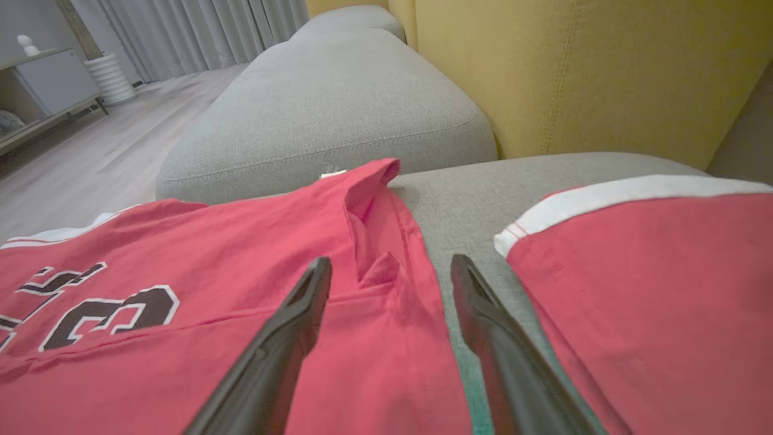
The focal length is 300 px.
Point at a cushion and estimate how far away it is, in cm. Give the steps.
Pixel: (339, 101)
Opposite edges: (187, 131), (459, 89)
Span in the image = sqrt((459 - 187)^2 + (131 - 89)^2) = 275 px
Physical span: about 48.1 cm
Distance = focal length * physical span / span in the image = 300 * 48.1 / 275 = 52.5 cm
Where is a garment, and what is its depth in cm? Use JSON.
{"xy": [637, 252], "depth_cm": 11.8}
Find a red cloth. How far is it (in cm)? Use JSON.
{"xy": [122, 382], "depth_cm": 13.2}
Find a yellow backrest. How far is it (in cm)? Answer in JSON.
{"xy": [592, 74], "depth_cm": 33.2}
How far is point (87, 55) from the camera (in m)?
2.25
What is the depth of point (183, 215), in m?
0.24
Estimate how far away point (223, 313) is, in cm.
15.5
